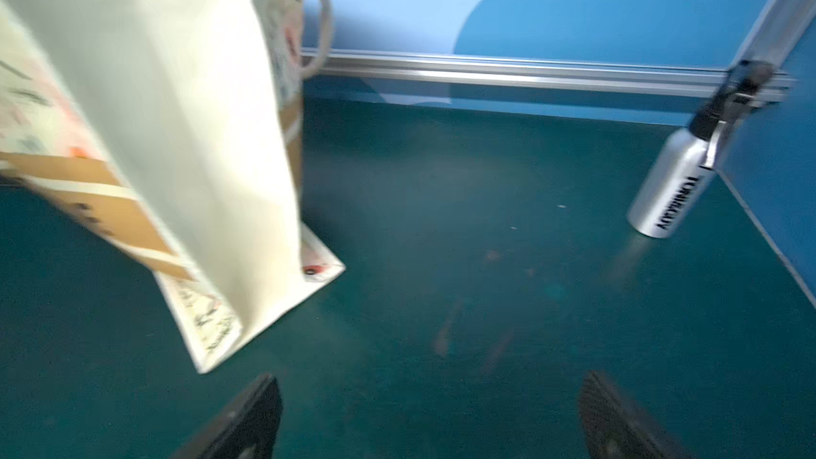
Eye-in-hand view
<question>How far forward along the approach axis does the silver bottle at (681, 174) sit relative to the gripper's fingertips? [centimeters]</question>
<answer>roughly 24.1 cm</answer>
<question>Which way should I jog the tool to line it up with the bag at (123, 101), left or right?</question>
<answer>left</answer>
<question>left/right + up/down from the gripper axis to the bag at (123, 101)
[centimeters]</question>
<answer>left 17.3 cm / up 6.1 cm</answer>
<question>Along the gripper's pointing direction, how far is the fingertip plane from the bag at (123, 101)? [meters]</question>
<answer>roughly 0.130 m</answer>
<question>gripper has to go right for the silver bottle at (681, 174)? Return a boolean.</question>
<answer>true</answer>
